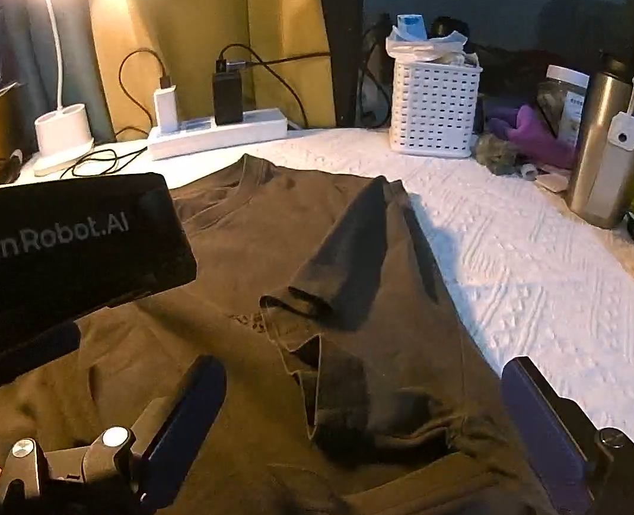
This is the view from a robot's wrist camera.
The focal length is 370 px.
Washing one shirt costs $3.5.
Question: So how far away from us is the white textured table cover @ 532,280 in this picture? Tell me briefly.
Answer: Its depth is about 23.0 centimetres.

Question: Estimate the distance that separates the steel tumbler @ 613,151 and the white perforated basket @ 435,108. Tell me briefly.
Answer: About 20.4 centimetres, straight-line.

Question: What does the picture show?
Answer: A dark brownish garment lies on a white cloth between black gripper parts, with a power strip, a basket and a metal bottle behind it.

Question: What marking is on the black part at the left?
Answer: White lettering ending in "nRobot.AI"

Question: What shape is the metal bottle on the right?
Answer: Roughly cylindrical

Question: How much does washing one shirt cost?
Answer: Washing one shirt costs $3.5.

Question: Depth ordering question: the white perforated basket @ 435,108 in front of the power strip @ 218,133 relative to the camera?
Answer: yes

